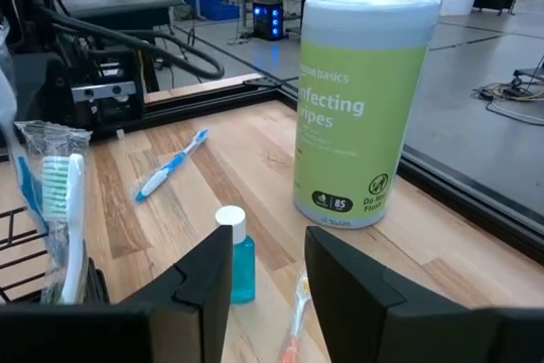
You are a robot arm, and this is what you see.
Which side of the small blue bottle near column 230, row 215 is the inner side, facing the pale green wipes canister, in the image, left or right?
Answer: right
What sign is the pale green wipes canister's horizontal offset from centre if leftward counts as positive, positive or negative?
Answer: negative
